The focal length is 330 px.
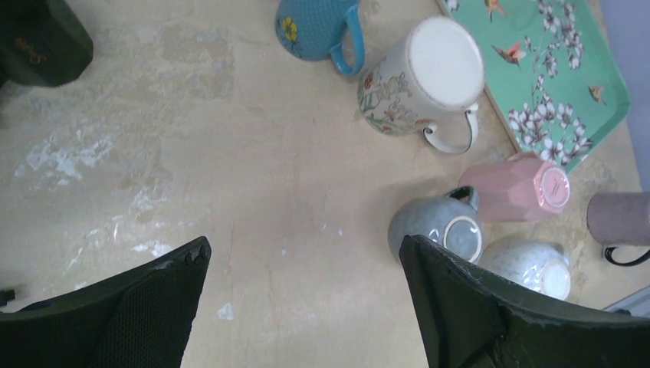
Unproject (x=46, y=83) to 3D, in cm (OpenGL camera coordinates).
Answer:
(-25.7, 9.4, -29.6)

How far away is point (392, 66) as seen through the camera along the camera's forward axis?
340mm

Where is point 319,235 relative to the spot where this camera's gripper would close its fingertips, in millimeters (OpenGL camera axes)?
(-5, -31, -234)

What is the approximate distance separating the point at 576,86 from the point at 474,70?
364mm

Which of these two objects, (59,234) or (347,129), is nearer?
(59,234)

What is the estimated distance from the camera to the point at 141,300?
3.69 inches

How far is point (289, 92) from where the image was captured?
15.16 inches

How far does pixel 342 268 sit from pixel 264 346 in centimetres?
11.9

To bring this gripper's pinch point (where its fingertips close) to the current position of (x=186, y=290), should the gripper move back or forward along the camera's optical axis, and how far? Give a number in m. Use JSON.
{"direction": "back", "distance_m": 0.025}

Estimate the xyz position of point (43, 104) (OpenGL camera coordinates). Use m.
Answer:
(-0.264, 0.076, -0.299)

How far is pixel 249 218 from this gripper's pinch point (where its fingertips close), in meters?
0.22

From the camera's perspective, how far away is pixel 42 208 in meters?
0.29

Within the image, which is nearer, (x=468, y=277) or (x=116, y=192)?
(x=468, y=277)

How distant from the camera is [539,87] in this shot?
53.4 centimetres

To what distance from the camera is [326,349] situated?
0.37 metres

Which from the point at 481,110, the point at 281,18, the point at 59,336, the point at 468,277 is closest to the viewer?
the point at 59,336

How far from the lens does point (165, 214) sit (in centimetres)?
32.8

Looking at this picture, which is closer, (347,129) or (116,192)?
(116,192)

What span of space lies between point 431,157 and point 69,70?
16.15 inches

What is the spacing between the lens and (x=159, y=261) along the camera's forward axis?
0.367 ft

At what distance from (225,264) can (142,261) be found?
7.8cm

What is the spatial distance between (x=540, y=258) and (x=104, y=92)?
513mm

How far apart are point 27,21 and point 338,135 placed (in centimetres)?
28.8

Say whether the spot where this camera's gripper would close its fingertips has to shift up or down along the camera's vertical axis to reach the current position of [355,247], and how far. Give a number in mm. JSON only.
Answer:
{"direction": "down", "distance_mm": 47}

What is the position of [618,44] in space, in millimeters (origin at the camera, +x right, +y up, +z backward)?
(572, 282, -648)

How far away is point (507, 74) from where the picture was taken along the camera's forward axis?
511mm

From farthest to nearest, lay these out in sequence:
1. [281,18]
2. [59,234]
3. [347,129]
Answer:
[347,129] → [281,18] → [59,234]
